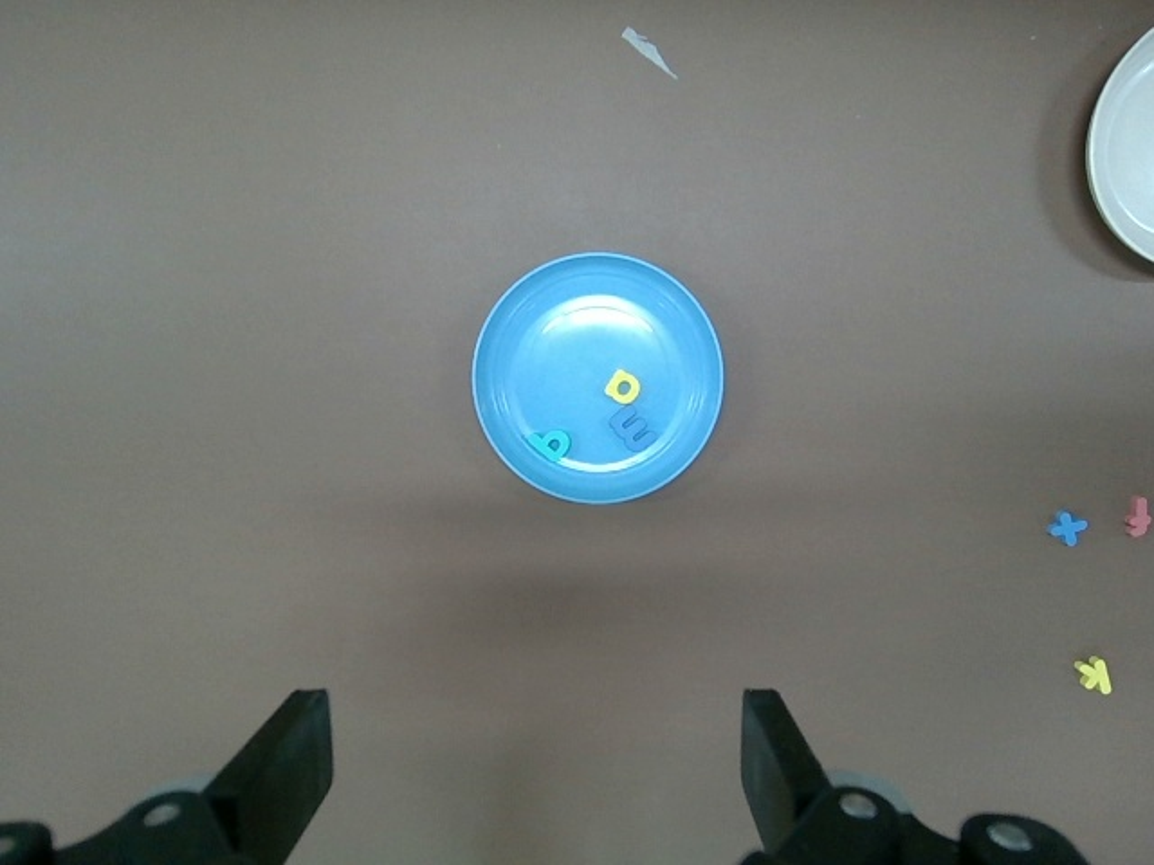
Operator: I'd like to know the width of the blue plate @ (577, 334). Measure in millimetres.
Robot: 199 mm
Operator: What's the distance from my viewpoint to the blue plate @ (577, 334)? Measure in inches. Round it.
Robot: 22 in
